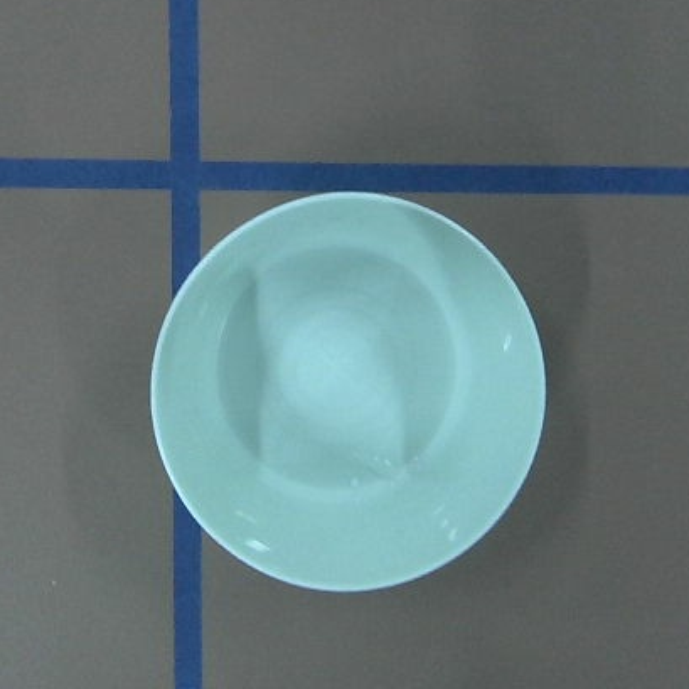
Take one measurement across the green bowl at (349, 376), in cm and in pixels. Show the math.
Actual size ≈ 12.1 cm
Edges: (172, 479), (525, 303)
Size in the image = √((525 - 172)² + (479 - 303)²) = 394 px
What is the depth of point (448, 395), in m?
0.279
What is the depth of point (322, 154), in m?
0.278
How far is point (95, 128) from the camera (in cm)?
27.2
